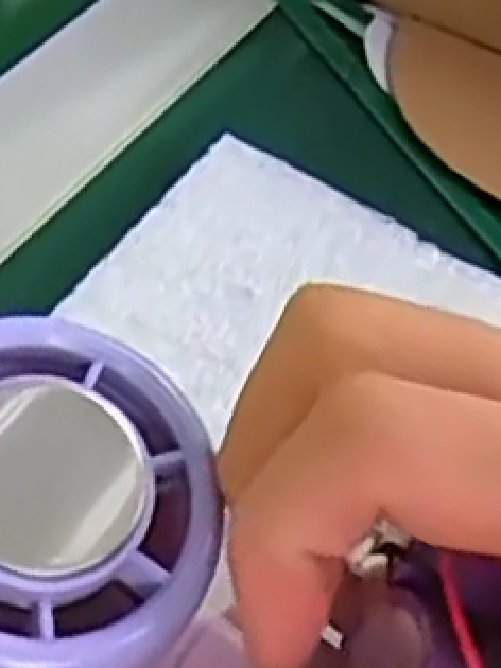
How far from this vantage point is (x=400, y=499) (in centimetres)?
17.0

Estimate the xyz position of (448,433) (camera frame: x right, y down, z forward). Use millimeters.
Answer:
(25, 12, 172)

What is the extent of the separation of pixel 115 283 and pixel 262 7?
4.95 inches

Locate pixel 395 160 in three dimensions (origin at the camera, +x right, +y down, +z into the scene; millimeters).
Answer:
(38, -46, 346)

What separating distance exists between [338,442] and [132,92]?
0.201m

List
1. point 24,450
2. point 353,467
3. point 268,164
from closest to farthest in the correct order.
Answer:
point 353,467 < point 24,450 < point 268,164

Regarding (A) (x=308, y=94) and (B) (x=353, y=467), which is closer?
(B) (x=353, y=467)

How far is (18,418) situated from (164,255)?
0.105 metres

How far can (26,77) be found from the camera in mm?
338

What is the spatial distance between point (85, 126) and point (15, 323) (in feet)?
0.478

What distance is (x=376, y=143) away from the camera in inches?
13.73

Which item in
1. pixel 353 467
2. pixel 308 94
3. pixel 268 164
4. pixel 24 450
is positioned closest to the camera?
pixel 353 467

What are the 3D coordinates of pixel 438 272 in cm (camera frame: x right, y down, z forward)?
(4.3, -1.5, 30.7)

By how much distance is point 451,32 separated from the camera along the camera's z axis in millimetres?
376

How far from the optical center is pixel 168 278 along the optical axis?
29.2cm

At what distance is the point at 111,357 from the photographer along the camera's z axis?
207 millimetres

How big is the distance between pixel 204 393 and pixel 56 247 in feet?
0.171

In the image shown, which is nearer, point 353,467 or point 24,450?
point 353,467

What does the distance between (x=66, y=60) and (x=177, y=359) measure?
0.108m

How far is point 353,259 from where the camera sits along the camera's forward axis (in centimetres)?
30.8

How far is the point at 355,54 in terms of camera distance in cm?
36.1

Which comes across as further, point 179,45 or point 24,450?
point 179,45

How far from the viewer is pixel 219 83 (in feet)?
1.179
